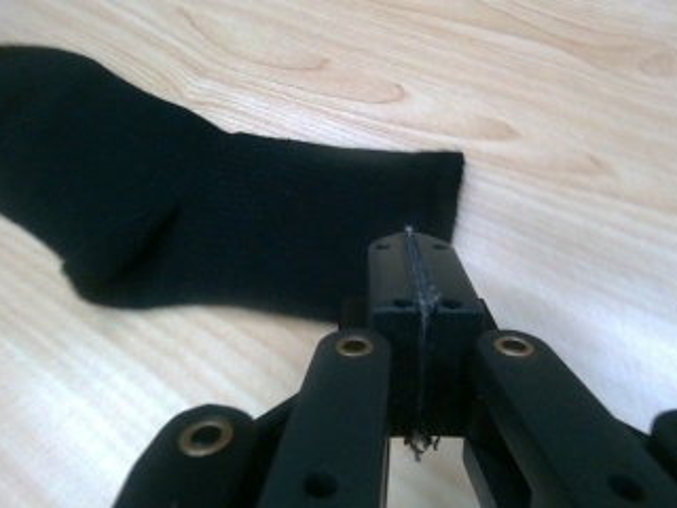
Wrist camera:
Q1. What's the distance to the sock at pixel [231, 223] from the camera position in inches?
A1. about 7.2 inches

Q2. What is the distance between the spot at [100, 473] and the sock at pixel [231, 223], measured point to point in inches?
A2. about 3.8 inches

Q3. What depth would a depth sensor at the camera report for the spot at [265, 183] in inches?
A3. about 7.4 inches

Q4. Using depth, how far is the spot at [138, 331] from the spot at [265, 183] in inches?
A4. about 2.9 inches

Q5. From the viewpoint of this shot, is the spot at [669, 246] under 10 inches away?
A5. yes

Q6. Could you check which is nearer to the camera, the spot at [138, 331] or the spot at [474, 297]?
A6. the spot at [474, 297]

